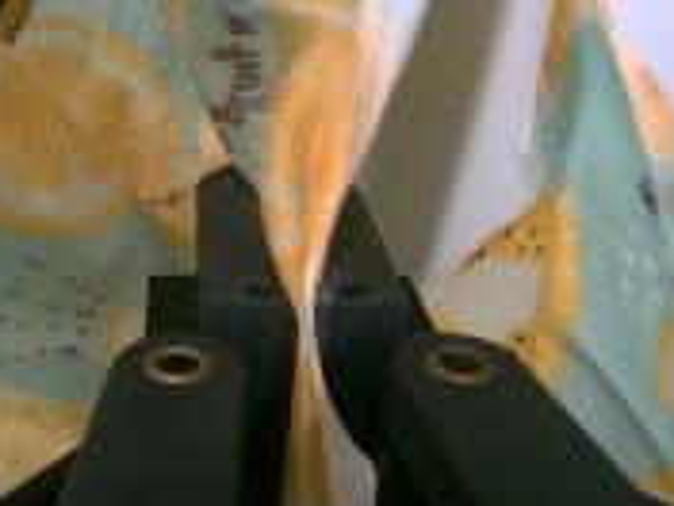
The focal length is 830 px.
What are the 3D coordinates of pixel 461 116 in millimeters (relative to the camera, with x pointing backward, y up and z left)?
(-142, 23, -20)

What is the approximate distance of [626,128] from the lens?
0.415 ft

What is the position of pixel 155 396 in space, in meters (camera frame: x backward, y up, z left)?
(-0.068, -0.012, 0.015)

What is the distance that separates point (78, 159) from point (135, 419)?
0.040 meters

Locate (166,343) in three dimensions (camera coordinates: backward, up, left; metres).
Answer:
(-0.074, -0.008, 0.015)

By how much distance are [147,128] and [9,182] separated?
1.46 inches

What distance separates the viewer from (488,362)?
76 mm

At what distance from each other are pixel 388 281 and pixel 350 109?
0.060ft

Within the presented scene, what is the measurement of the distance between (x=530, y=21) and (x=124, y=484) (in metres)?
0.117

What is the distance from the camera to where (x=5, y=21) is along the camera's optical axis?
0.135 metres

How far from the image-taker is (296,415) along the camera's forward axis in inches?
3.18

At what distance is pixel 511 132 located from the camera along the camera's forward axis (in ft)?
0.463

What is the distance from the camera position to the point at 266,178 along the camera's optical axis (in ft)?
0.297

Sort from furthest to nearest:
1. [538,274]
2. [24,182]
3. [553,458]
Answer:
[538,274], [24,182], [553,458]

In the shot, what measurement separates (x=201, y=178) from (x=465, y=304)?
38mm

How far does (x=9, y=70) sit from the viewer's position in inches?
3.20

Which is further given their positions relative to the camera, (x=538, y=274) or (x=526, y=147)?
(x=526, y=147)

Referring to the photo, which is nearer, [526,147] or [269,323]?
[269,323]

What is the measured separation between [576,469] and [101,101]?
0.292ft

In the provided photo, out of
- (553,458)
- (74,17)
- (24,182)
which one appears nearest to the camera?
(553,458)

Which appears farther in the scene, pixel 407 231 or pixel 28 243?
pixel 407 231

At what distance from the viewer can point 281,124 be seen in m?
0.089

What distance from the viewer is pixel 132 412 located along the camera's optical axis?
65 millimetres
